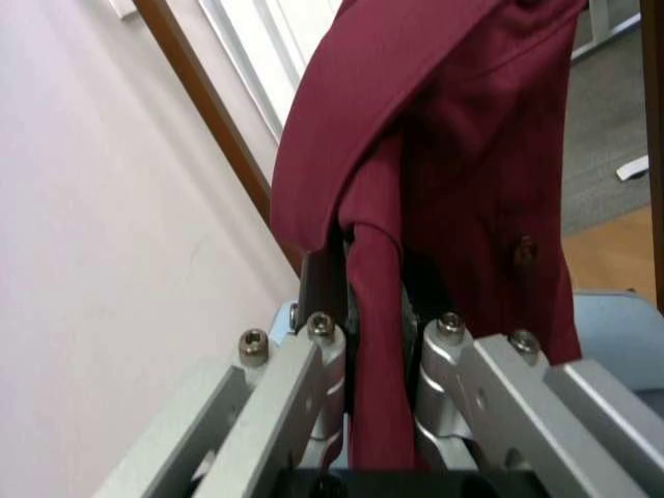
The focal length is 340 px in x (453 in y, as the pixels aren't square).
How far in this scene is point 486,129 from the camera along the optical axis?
0.425 ft

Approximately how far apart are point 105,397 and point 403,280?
21.78 inches

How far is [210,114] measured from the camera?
74.6 cm

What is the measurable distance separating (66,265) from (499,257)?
592mm

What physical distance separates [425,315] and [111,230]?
0.62 metres

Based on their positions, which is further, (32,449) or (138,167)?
(138,167)

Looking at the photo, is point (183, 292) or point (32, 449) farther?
point (183, 292)

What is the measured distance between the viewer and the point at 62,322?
0.48 m

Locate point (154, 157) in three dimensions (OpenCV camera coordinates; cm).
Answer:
(-35.8, -14.3, 68.5)

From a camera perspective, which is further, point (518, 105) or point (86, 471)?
point (86, 471)

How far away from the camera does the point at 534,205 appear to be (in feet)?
0.47

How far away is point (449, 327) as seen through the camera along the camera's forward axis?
9.6 centimetres

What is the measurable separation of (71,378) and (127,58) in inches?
19.02

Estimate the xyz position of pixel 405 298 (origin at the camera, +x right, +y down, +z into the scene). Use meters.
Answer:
(0.025, 0.012, 0.111)

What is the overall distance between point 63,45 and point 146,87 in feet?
0.48

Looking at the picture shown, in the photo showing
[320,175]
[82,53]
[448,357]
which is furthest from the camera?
[82,53]

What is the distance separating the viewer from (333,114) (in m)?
0.12

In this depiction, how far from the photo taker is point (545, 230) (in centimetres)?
14.6

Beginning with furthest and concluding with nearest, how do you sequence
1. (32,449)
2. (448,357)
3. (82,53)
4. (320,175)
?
(82,53) > (32,449) > (320,175) > (448,357)

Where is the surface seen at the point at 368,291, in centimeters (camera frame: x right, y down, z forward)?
(1.2, 0.9, 10.3)

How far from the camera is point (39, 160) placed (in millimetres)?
510

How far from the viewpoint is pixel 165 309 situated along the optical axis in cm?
62.8

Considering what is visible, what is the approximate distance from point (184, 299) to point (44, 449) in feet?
0.92
